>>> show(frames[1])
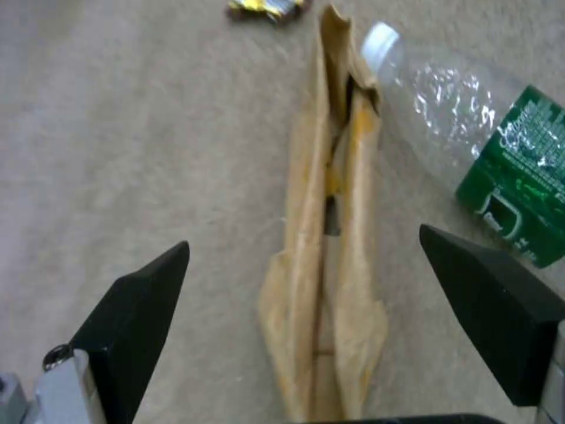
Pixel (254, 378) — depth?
Estimated at 7.4 inches.
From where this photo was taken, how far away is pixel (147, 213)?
Estimated at 9.2 inches.
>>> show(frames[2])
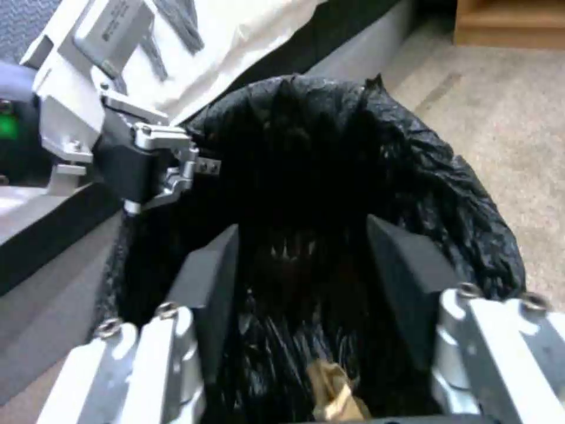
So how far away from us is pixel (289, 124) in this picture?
Approximately 9.9 inches.
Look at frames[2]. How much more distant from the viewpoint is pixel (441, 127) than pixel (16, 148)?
Around 26.7 inches, I think.
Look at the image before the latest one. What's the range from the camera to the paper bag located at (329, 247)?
Its depth is about 7.2 inches.
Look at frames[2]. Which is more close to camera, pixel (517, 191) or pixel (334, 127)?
That's pixel (334, 127).
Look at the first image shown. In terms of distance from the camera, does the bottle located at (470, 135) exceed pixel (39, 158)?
no
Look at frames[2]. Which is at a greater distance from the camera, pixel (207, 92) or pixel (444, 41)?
I'd go with pixel (444, 41).
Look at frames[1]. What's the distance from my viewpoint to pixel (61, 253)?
Approximately 9.2 inches.
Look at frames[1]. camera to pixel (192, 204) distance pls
9.0 inches, roughly.
